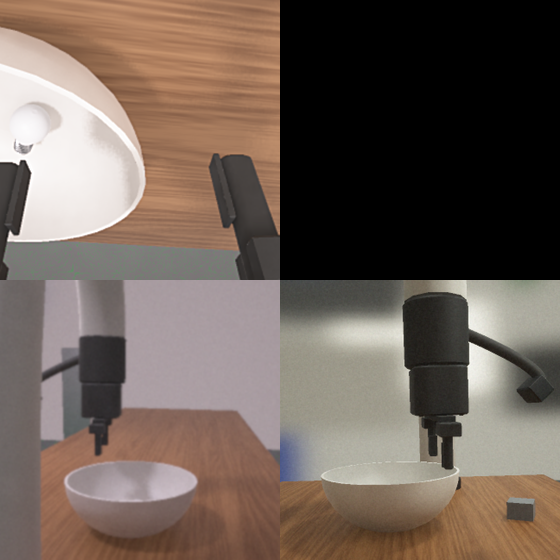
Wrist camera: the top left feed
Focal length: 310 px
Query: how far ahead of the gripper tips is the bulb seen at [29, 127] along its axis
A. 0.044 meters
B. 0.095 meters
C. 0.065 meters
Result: C. 0.065 meters
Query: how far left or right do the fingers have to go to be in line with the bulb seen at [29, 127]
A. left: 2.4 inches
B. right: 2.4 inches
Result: A. left: 2.4 inches
